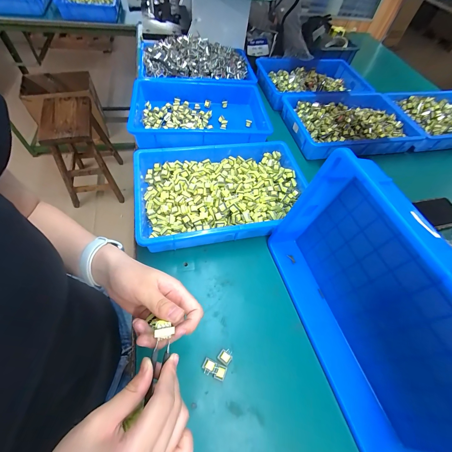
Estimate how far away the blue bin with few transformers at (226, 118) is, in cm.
65.7
